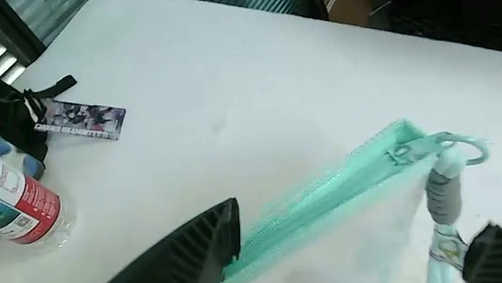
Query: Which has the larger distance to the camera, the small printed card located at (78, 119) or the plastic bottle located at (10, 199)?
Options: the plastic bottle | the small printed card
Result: the small printed card
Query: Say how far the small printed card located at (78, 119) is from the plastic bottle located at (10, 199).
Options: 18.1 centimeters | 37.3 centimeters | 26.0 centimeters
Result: 18.1 centimeters
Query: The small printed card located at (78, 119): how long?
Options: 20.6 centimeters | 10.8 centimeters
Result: 10.8 centimeters
